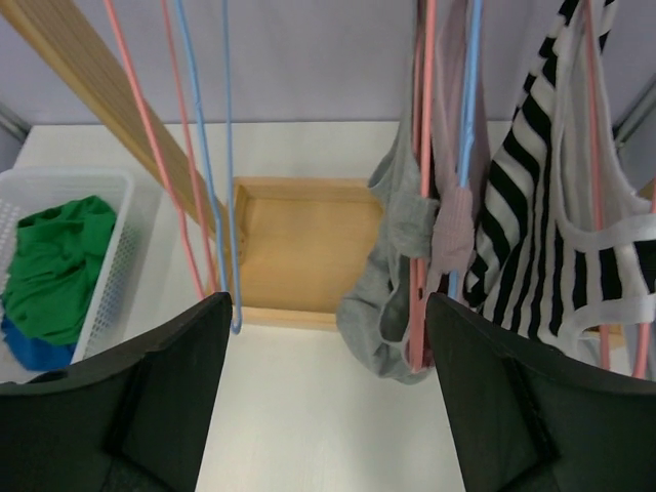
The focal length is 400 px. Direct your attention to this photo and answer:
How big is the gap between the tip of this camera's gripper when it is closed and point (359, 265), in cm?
49.0

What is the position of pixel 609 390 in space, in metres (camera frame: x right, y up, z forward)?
(0.043, -0.022, 0.062)

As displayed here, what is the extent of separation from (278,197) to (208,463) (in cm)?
42.0

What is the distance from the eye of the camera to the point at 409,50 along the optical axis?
1.987ft

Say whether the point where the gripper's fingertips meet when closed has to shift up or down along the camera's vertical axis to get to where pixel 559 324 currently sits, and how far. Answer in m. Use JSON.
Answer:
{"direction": "down", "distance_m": 0.034}

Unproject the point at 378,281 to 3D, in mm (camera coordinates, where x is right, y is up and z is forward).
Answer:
(61, -40, 524)

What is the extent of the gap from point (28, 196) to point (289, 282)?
0.492 metres

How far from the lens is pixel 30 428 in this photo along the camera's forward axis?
2.04 inches

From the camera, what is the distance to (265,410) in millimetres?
570

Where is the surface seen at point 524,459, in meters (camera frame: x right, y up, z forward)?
(0.036, -0.040, 0.075)

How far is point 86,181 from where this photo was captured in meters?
0.665

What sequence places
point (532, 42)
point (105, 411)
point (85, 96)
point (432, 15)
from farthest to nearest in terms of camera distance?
point (532, 42) > point (85, 96) > point (432, 15) > point (105, 411)

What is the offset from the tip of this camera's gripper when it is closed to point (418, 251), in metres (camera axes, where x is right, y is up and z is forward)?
(0.048, 0.019, 0.068)

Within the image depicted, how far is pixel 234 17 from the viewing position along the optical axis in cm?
57.8

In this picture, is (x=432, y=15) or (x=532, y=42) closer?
(x=432, y=15)

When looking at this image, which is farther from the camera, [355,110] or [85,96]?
[355,110]

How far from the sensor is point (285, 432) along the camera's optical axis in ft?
1.823

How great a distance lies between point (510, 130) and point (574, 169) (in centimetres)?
11.1

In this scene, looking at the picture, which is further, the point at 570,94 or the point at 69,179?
the point at 69,179

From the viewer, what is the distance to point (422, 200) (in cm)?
21.1

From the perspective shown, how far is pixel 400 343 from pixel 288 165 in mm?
431

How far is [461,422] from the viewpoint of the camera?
11.2cm

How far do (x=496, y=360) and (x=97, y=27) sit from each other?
2.466ft

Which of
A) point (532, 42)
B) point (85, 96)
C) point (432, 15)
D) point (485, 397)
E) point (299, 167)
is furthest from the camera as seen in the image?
point (299, 167)

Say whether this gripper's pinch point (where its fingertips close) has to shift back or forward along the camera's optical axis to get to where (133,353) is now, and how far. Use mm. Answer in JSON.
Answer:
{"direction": "back", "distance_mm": 60}

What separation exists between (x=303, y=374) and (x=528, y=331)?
0.342 metres

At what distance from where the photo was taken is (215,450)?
0.556m
